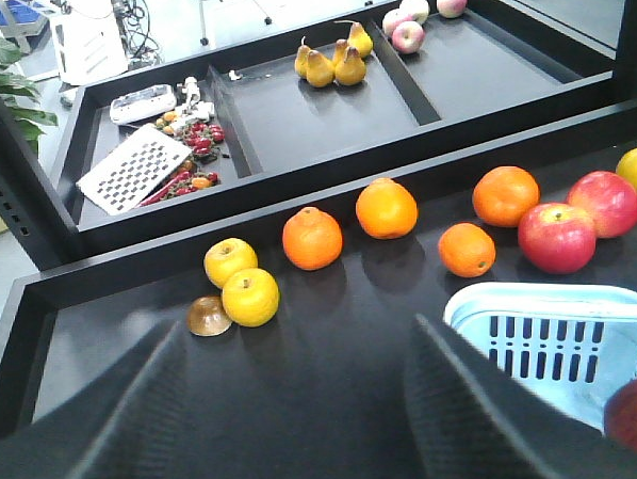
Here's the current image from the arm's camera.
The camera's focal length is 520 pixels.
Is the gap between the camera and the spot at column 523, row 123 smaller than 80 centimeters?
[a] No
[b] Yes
a
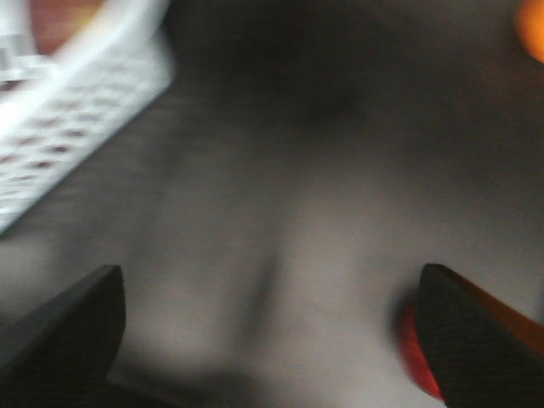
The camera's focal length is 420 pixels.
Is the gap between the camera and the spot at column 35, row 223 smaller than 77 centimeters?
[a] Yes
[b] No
a
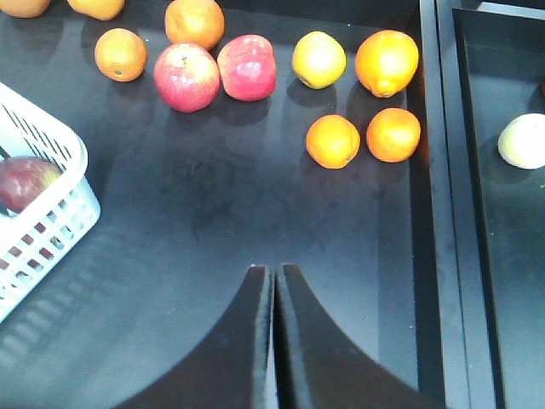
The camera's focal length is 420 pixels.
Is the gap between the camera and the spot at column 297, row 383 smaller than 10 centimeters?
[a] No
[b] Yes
b
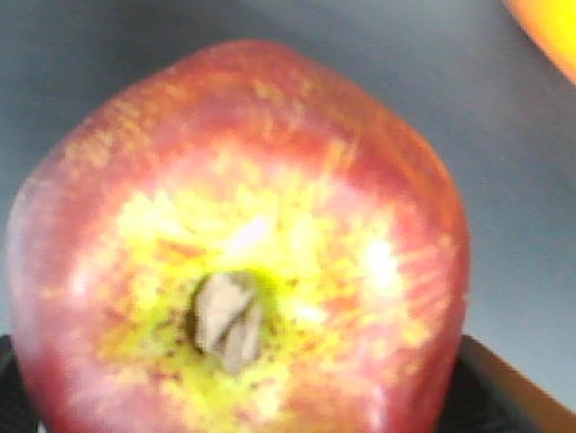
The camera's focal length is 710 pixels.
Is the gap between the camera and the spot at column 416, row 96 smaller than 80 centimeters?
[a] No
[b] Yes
b
